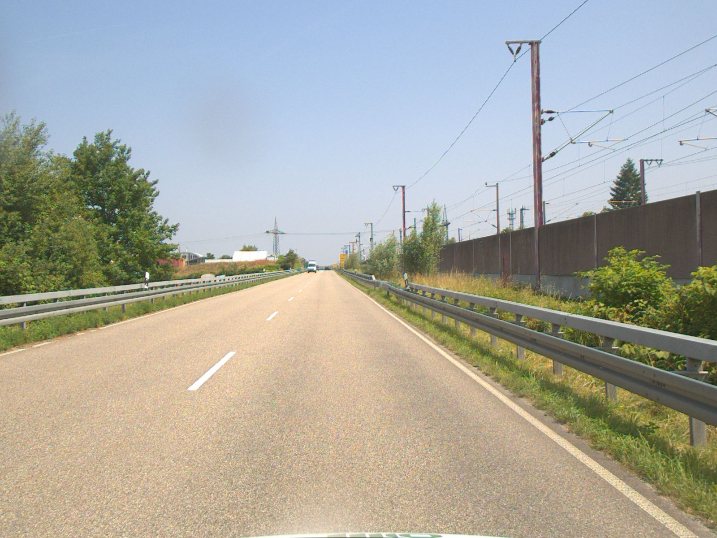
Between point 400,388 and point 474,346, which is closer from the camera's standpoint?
point 400,388

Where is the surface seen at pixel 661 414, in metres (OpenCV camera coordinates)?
(3.34, 1.53, 8.04)

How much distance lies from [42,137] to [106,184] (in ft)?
42.5

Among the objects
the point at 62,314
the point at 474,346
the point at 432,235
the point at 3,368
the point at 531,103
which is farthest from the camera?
the point at 432,235

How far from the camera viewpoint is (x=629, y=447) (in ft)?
19.9

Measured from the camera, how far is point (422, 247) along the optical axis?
51502 millimetres

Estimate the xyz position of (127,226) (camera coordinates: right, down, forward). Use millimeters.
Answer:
(-11235, -1960, 35057)

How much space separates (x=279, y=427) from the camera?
23.1ft

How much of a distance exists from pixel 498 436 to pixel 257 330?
1138cm

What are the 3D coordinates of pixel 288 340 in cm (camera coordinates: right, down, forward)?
(-147, 143, 1512)

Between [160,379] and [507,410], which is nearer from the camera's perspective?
[507,410]

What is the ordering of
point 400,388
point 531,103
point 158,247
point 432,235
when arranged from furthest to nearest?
point 432,235 → point 158,247 → point 531,103 → point 400,388

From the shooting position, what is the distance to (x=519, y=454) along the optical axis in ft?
20.4

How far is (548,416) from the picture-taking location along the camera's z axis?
767cm

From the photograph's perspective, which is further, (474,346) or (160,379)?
(474,346)

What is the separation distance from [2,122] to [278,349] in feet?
49.5

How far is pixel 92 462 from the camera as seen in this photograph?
18.9 feet

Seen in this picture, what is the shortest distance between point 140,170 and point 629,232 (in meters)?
24.1

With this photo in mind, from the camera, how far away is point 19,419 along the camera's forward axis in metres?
7.25

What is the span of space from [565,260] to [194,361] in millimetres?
22192

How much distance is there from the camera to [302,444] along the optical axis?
20.9ft

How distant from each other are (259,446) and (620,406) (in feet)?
13.3

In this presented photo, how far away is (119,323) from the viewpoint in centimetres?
1999
